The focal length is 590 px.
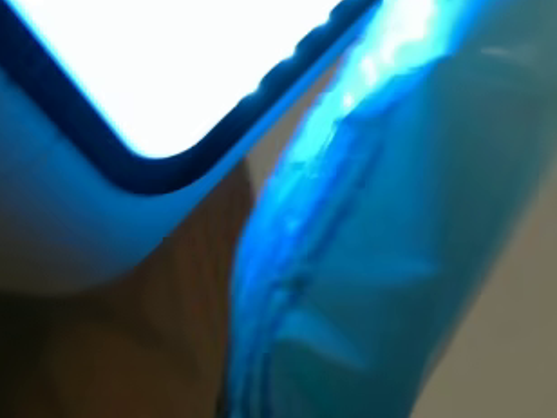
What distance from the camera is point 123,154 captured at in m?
0.088

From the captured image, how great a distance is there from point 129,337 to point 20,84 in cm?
14.9

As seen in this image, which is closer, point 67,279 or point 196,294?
point 67,279

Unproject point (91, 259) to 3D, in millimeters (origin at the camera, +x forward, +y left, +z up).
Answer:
(98, 31, -8)

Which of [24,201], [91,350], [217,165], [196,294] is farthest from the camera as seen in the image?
[196,294]

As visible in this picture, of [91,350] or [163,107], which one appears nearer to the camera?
[163,107]

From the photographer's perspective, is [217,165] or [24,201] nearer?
[24,201]

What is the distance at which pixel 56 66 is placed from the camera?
0.243 ft

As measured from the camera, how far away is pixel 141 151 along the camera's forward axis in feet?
0.296

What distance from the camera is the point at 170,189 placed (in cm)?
9.8

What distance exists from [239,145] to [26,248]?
0.039m

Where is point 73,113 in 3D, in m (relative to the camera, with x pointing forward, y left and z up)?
(0.079, 0.027, 0.013)

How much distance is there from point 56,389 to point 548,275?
0.170 meters

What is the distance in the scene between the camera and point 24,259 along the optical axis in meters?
0.093

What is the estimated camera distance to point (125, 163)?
0.089 metres

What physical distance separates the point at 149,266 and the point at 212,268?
43mm

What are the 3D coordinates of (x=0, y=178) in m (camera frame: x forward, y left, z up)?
(0.080, 0.037, 0.004)

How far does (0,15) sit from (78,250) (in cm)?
4.0

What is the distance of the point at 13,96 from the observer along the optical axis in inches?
2.85

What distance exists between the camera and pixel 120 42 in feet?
0.264

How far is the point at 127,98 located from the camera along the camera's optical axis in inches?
3.34

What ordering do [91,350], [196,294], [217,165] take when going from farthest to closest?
[196,294]
[91,350]
[217,165]
